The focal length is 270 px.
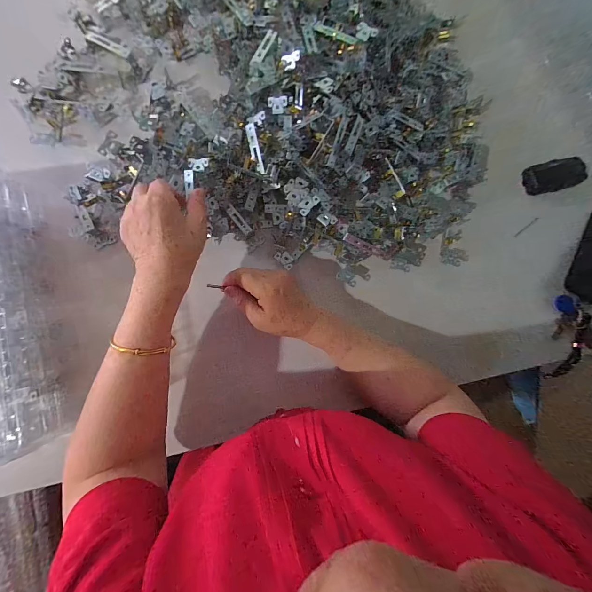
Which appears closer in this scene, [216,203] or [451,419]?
[451,419]

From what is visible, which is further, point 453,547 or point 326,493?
point 326,493

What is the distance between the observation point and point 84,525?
23.2cm

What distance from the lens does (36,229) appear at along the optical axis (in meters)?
0.38

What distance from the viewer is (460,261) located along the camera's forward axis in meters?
0.45

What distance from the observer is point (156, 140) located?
0.36 m

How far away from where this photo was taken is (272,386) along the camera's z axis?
1.393 feet

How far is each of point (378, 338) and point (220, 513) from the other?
284 millimetres

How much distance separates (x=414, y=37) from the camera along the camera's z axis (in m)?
0.47

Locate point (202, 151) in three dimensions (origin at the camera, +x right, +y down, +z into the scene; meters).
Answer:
(-0.136, -0.210, 0.394)

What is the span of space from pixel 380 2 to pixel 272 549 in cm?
75.8

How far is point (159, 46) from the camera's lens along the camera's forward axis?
419mm

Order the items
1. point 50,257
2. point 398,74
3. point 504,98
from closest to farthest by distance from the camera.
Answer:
1. point 50,257
2. point 398,74
3. point 504,98

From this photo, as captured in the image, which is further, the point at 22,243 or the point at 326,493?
the point at 22,243

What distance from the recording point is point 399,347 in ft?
1.32

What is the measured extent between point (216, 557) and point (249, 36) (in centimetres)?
66.0

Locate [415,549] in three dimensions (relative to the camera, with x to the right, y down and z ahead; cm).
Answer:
(8.3, 17.6, 18.8)

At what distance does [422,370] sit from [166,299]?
1.132 feet

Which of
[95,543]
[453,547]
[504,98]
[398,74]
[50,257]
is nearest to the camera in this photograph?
[453,547]

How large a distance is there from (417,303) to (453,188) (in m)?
0.22

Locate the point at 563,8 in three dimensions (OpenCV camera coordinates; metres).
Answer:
(0.463, -0.497, 0.467)

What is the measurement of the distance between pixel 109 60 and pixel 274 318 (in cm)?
49.2

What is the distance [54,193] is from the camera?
40.4 cm
